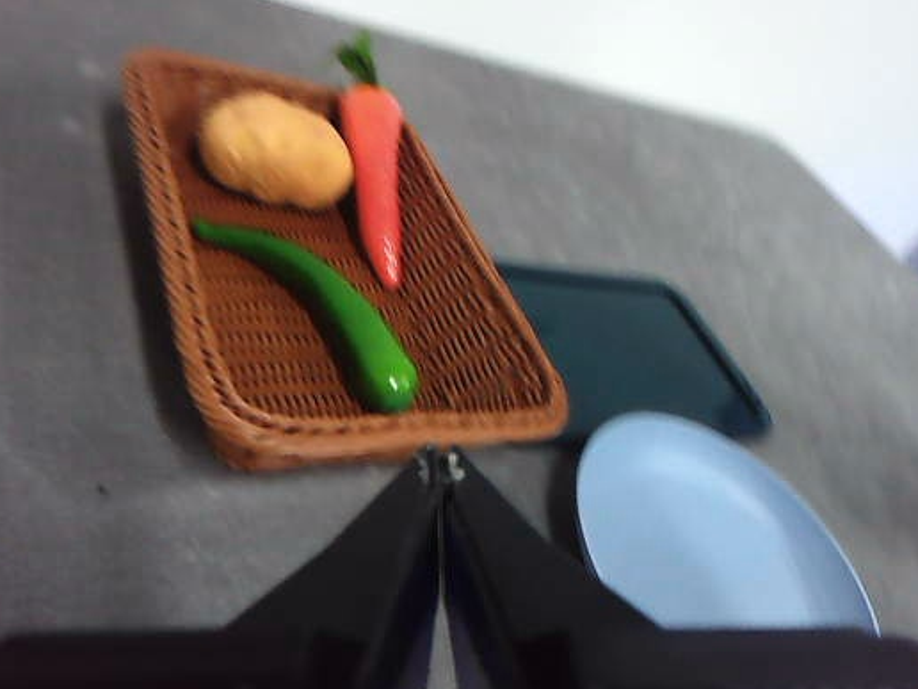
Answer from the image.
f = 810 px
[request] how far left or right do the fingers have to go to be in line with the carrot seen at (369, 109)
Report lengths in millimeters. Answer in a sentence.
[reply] The horizontal offset in the image from the tool tip to the carrot seen at (369, 109) is 45 mm to the left.
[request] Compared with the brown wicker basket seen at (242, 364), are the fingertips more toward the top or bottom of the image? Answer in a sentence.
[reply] The fingertips are nearer the bottom of the image than the brown wicker basket seen at (242, 364).
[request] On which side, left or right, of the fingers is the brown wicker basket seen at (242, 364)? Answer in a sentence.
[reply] To center on the brown wicker basket seen at (242, 364), the arm must translate left.
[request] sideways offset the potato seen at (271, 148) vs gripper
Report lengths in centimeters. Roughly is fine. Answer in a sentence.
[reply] The left/right gap between the gripper fingers and the potato seen at (271, 148) measures 10 cm to the left.
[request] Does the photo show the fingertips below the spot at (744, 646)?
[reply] No.
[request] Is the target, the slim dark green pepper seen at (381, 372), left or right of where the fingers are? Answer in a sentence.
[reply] To reach the slim dark green pepper seen at (381, 372), the hand has to go left.
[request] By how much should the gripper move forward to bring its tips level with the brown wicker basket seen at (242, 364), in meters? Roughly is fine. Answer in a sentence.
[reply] In the pointing direction, the distance still to close between the jaws and the brown wicker basket seen at (242, 364) is 0.25 m.
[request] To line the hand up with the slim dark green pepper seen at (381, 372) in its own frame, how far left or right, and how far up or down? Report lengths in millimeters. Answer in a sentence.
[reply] To center the slim dark green pepper seen at (381, 372) on the tool axis, the gripper moves 29 mm to the left and 95 mm down.
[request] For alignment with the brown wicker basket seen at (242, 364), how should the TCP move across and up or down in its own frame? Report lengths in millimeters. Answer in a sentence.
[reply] The in-plane displacement from the gripper axis to the brown wicker basket seen at (242, 364) amounts to 98 mm to the left and 93 mm down.
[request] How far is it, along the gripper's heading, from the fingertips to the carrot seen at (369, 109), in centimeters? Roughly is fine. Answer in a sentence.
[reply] The along-axis distance from the fingertips to the carrot seen at (369, 109) works out to 41 cm.
